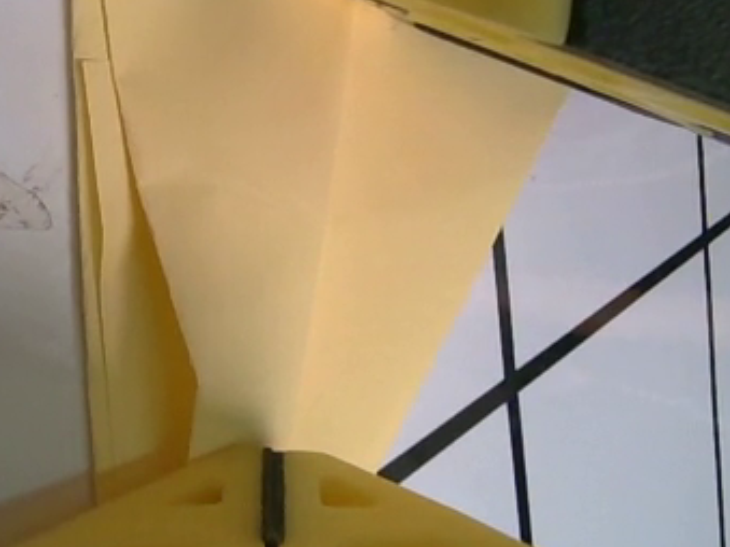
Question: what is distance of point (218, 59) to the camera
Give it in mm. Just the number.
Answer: 93

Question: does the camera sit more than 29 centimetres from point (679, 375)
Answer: No

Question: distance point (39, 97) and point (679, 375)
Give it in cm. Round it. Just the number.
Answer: 18

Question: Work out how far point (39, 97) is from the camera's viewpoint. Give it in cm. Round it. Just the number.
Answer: 8

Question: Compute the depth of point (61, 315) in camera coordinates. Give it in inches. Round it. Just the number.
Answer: 3

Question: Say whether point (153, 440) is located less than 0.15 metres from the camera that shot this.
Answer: Yes

